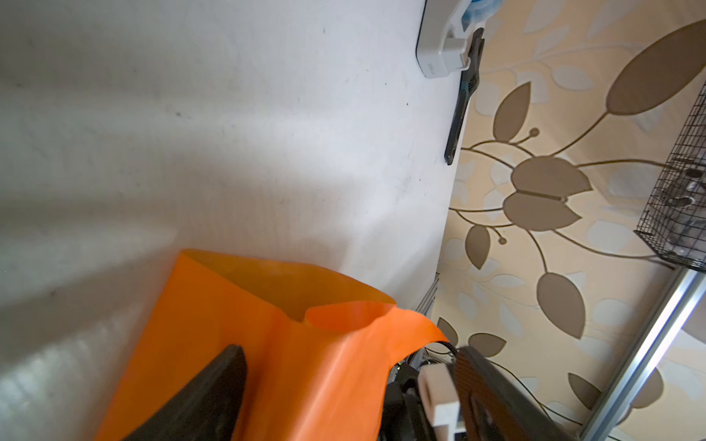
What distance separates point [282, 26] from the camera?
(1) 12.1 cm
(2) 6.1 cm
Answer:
(1) 12.1 cm
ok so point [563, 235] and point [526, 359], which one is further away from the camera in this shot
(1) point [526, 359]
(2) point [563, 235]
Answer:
(1) point [526, 359]
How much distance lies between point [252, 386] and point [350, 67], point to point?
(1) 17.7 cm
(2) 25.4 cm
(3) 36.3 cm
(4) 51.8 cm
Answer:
(1) 17.7 cm
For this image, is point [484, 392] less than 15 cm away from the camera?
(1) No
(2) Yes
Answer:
(2) Yes
